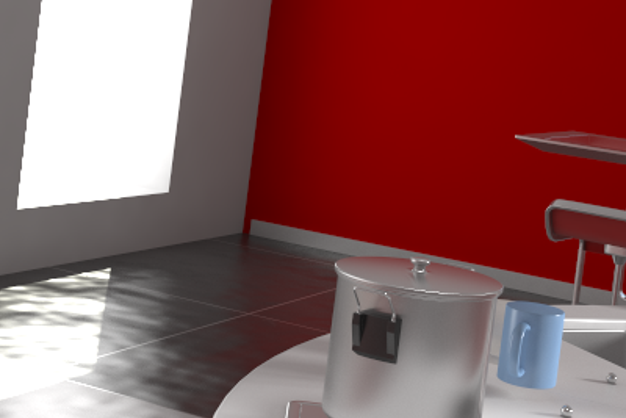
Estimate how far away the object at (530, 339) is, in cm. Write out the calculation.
Edge pixels: (535, 302), (524, 387)
Actual size ~ 11.5 cm
Apparent size = sqrt((535 - 524)**2 + (387 - 302)**2) = 86 px
Focal length ~ 1390 px
Depth = focal length * actual size / apparent size = 1390 * 11.5 / 86 = 185.9 cm
